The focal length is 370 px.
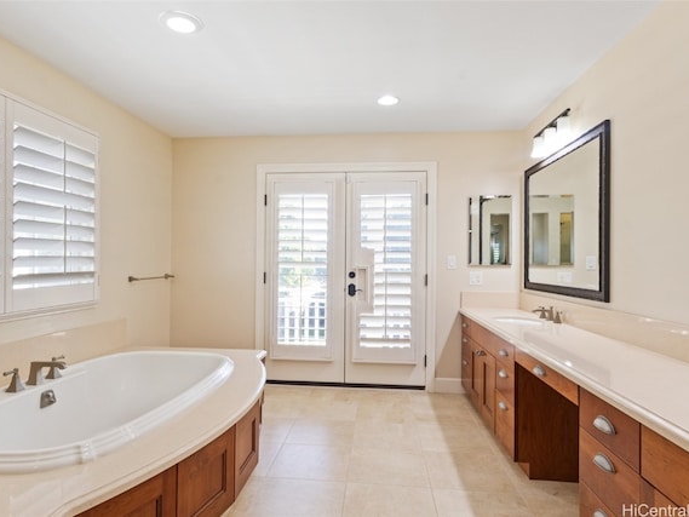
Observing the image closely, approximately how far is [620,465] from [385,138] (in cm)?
292

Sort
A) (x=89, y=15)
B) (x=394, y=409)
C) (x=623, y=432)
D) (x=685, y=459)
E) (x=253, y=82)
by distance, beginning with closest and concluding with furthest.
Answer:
(x=685, y=459) → (x=623, y=432) → (x=89, y=15) → (x=253, y=82) → (x=394, y=409)

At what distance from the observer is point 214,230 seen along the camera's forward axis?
357 cm

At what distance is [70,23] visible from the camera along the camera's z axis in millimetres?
1795

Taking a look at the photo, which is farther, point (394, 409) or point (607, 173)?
point (394, 409)

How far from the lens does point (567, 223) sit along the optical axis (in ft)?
8.25

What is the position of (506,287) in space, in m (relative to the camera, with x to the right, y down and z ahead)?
(1.47, 0.26, 3.37)

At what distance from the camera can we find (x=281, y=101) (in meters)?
2.74

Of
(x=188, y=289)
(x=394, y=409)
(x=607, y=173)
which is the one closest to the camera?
(x=607, y=173)

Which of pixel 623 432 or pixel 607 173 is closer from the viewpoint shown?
pixel 623 432

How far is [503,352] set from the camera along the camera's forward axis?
7.61 ft

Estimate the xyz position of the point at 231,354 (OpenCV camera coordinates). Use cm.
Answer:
(-78, 66, 249)

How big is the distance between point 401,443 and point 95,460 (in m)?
1.84

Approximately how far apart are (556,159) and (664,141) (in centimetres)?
100

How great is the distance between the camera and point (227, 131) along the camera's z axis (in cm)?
339

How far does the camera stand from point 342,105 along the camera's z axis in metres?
2.82

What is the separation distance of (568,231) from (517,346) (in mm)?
970

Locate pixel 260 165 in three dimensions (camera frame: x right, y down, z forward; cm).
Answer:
(-82, -91, 354)

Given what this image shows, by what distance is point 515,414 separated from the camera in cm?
214

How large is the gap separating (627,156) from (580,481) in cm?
157

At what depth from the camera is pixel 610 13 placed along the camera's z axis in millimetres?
1792

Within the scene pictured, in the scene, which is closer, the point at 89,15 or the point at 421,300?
the point at 89,15

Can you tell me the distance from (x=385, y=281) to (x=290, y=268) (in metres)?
0.92
